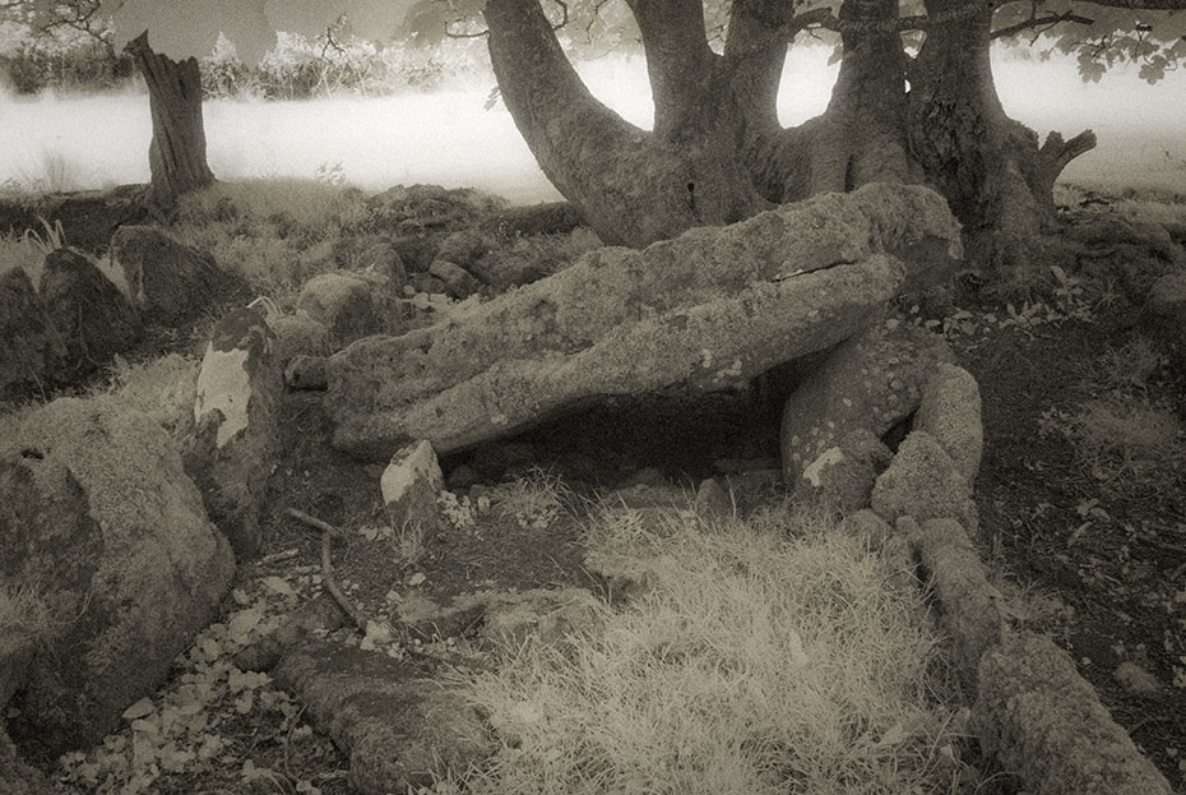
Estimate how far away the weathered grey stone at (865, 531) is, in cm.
332.4
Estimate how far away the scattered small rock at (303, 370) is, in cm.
413.7
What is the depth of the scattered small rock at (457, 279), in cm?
592.6
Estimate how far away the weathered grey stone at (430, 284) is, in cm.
598.4
